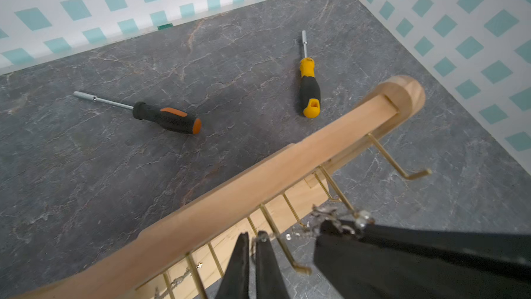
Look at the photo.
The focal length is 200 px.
the screwdriver seen at column 169, row 117 from gripper fingertips:
8.8 in.
